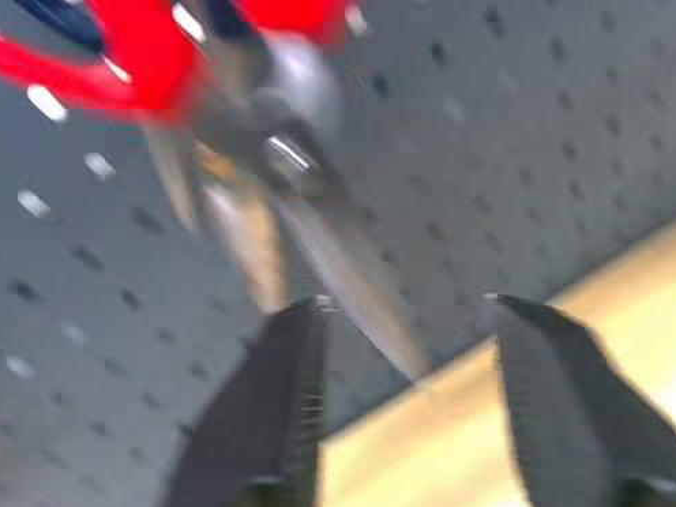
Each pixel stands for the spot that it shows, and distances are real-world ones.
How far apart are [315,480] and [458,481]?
0.612 ft

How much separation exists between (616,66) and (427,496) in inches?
7.87

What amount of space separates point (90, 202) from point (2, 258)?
34 mm

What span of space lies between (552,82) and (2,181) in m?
0.191

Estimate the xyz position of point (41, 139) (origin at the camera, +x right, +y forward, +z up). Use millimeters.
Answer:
(-84, 157, 32)

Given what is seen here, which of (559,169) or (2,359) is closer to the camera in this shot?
(2,359)

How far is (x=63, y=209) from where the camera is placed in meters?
0.170

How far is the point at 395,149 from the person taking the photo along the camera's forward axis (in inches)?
7.75

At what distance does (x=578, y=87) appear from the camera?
0.684 ft

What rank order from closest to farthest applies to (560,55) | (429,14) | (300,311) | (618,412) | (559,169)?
(618,412)
(300,311)
(429,14)
(560,55)
(559,169)

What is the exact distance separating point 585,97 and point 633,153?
1.90 inches

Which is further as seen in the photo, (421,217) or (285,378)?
(421,217)

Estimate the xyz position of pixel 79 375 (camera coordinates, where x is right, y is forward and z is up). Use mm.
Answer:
(-100, 211, -48)

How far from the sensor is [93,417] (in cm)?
22.7

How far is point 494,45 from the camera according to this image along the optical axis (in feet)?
0.610

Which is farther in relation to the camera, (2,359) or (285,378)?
(2,359)

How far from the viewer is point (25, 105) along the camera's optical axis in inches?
5.91

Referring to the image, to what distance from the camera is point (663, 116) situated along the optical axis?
0.234 metres

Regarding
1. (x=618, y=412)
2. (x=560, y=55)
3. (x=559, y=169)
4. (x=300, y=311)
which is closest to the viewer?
(x=618, y=412)

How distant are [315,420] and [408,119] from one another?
0.142m

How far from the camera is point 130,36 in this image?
0.314 feet

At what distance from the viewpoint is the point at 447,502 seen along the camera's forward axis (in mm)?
230

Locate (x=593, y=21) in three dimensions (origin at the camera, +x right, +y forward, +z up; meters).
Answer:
(0.095, 0.194, 0.086)
